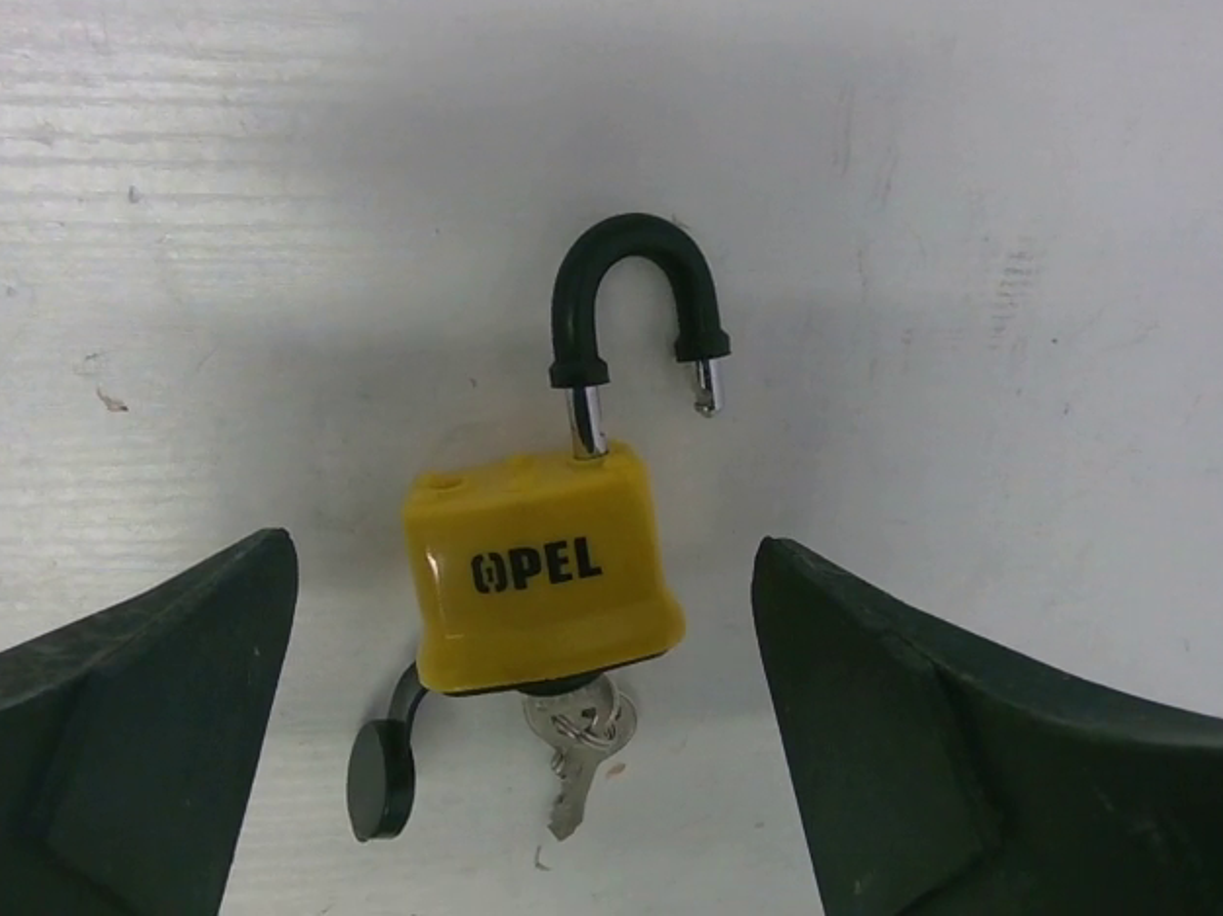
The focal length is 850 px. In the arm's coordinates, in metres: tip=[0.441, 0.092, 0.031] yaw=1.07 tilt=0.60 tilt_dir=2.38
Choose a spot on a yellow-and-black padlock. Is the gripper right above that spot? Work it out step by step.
Yellow-and-black padlock: pixel (548, 604)
Going straight down, the gripper lands at: (521, 550)
Offset right in the image ~ 0.003 m
Offset up in the image ~ -0.008 m
Image right, in the arm's axes = (cos(yaw), sin(yaw)) = (cos(1.07), sin(1.07)) = (0.480, 0.877)
Image up, in the arm's axes = (-sin(yaw), cos(yaw)) = (-0.877, 0.480)
Move = offset right * image right + offset up * image up = 0.003 * (0.480, 0.877) + (-0.008) * (-0.877, 0.480) = (0.008, -0.001) m
Target = tip + move = (0.441, 0.092) + (0.008, -0.001) = (0.449, 0.091) m
Distance to move = sqrt(0.008**2 + (-0.001)**2) = 0.008 m
Lined up (within 0.02 m)? 0.008 < 0.02, so yes
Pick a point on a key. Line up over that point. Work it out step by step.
Key: pixel (583, 721)
Going straight down, the gripper lands at: (521, 550)
Offset right in the image ~ 0.014 m
Offset up in the image ~ -0.042 m
Image right, in the arm's axes = (cos(yaw), sin(yaw)) = (cos(1.07), sin(1.07)) = (0.480, 0.877)
Image up, in the arm's axes = (-sin(yaw), cos(yaw)) = (-0.877, 0.480)
Move = offset right * image right + offset up * image up = 0.014 * (0.480, 0.877) + (-0.042) * (-0.877, 0.480) = (0.044, -0.008) m
Target = tip + move = (0.441, 0.092) + (0.044, -0.008) = (0.485, 0.084) m
Distance to move = sqrt(0.044**2 + (-0.008)**2) = 0.045 m
Lined up before moving (within 0.02 m)? 0.045 >= 0.02, so no
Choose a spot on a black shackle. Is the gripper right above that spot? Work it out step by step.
Black shackle: pixel (628, 237)
Going straight down, the gripper lands at: (521, 550)
Offset right in the image ~ 0.021 m
Offset up in the image ~ 0.053 m
Image right, in the arm's axes = (cos(yaw), sin(yaw)) = (cos(1.07), sin(1.07)) = (0.480, 0.877)
Image up, in the arm's axes = (-sin(yaw), cos(yaw)) = (-0.877, 0.480)
Move = offset right * image right + offset up * image up = 0.021 * (0.480, 0.877) + 0.053 * (-0.877, 0.480) = (-0.036, 0.044) m
Target = tip + move = (0.441, 0.092) + (-0.036, 0.044) = (0.405, 0.136) m
Distance to move = sqrt((-0.036)**2 + 0.044**2) = 0.057 m
Lined up (within 0.02 m)? 0.057 >= 0.02, so no
